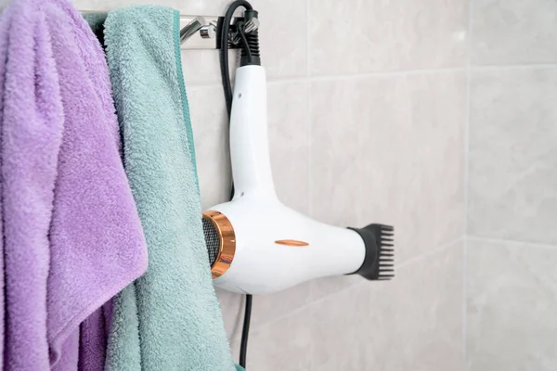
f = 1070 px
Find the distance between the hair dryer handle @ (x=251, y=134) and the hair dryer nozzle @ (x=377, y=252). Roughly 22.6cm in a straight line.
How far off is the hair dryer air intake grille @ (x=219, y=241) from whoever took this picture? Depth: 105.7cm.
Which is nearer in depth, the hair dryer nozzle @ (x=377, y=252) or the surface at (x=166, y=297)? Going with the surface at (x=166, y=297).
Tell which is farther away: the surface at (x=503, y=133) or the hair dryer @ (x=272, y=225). The surface at (x=503, y=133) is deeper.
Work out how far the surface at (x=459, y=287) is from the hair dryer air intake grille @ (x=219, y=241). They're about 68.8cm apart.
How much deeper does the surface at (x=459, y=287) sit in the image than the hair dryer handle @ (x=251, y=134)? by 52.9cm
